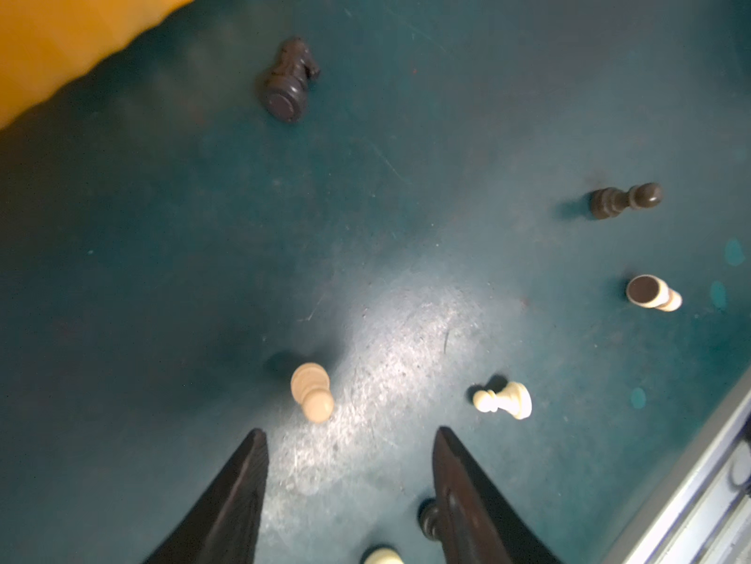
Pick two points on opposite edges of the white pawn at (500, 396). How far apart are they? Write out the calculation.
Actual span ≈ 2.5 cm
Edges: (475, 392), (531, 403)
Span in pixels = √((531 − 475)² + (403 − 392)²) = 57 px
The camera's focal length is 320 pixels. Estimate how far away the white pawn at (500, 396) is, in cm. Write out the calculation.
Depth = focal length × actual span ÷ span in pixels = 320 × 2.5 ÷ 57 = 14.0 cm
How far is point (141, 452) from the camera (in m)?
0.119
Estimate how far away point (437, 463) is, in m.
0.094
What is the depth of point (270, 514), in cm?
13.1
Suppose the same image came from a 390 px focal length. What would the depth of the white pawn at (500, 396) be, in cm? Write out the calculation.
Depth = focal length × actual span ÷ span in pixels = 390 × 2.5 ÷ 57 = 17.1 cm
